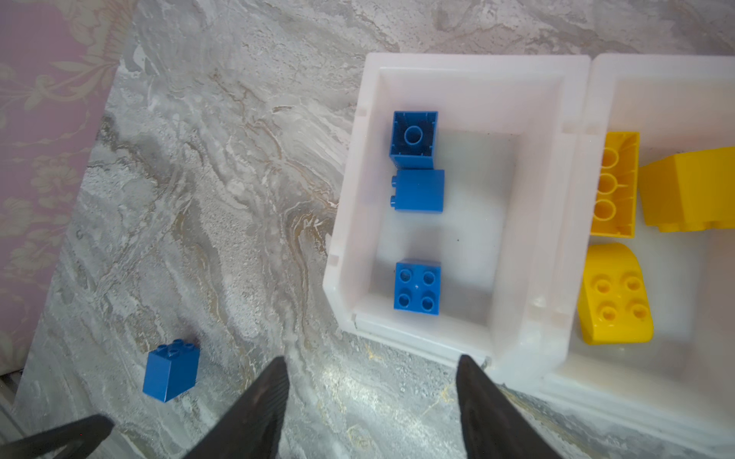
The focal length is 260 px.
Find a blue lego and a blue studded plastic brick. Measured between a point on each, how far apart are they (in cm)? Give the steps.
Blue lego: pixel (417, 293), depth ≈ 18.2 cm
Blue studded plastic brick: pixel (172, 365), depth ≈ 25.3 cm
Gap in the image plane ≈ 24.3 cm
Depth gap = 25.3 - 18.2 = 7.1 cm
Distance = √(gap in the image plane² + depth gap²) = √(24.3² + 7.1²) = 25.3 cm
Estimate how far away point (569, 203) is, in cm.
12.7
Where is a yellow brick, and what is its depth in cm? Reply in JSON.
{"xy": [616, 321], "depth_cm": 16.4}
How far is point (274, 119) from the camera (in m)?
0.27
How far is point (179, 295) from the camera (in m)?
0.29
